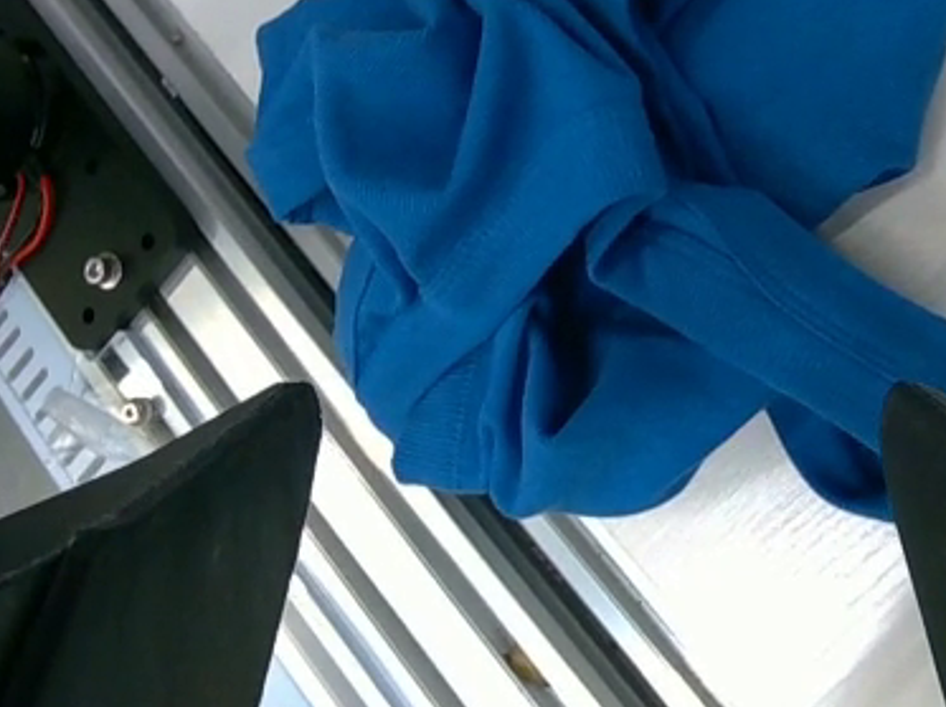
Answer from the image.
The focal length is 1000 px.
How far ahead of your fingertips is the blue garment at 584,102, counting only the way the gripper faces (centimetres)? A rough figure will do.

Something like 11 centimetres.

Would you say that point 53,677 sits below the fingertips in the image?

Yes.

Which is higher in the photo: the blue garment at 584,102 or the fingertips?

The blue garment at 584,102 is higher in the photo.

